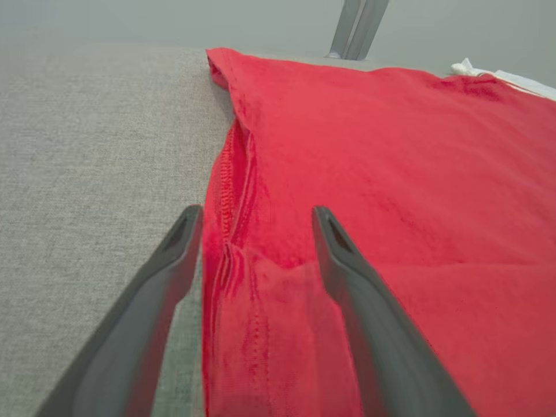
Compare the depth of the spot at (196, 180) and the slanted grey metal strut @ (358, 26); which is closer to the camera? the spot at (196, 180)
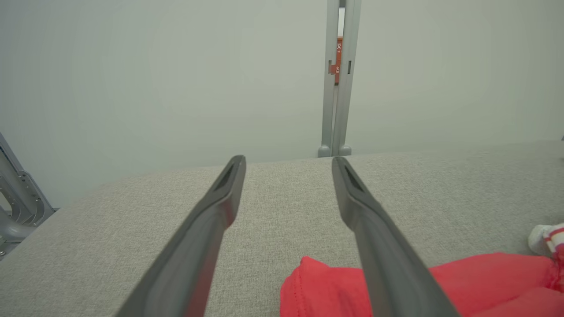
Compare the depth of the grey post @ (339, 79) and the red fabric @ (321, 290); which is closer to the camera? the red fabric
